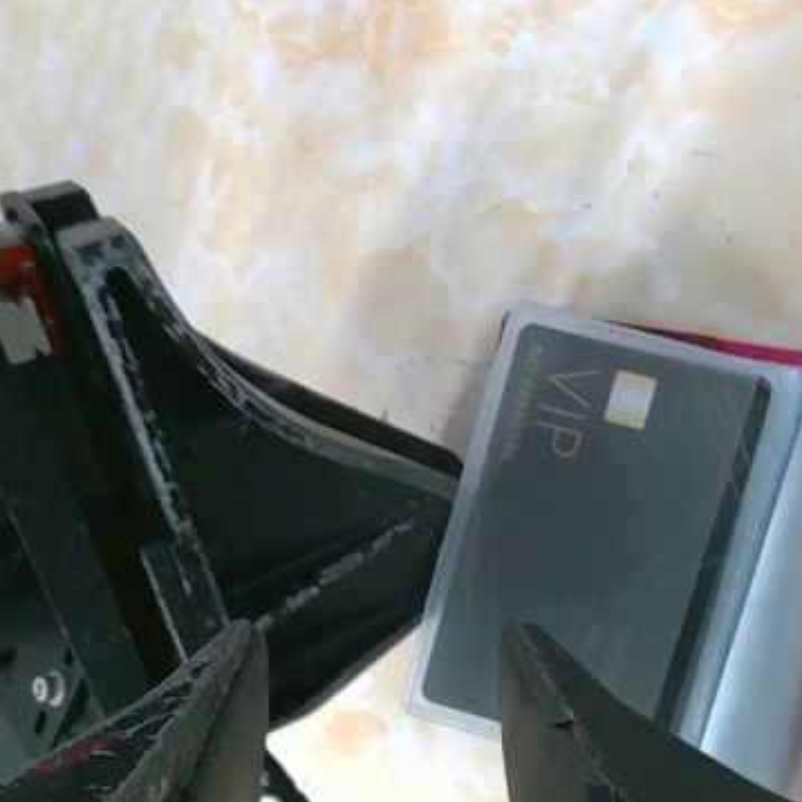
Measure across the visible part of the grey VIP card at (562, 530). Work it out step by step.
Physical size ≈ 6.3 cm
Endpoints: (460, 503), (748, 581)
Size in pixels = √((748 − 460)² + (581 − 503)²) = 298 px
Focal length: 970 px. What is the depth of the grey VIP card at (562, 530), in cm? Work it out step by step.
Depth = focal length × physical size ÷ size in pixels = 970 × 6.3 ÷ 298 = 20.5 cm
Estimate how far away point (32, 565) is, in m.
0.17
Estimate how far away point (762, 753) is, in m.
0.20
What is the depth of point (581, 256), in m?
0.24
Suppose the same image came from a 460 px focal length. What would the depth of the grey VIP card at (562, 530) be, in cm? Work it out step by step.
Depth = focal length × physical size ÷ size in pixels = 460 × 6.3 ÷ 298 = 9.7 cm
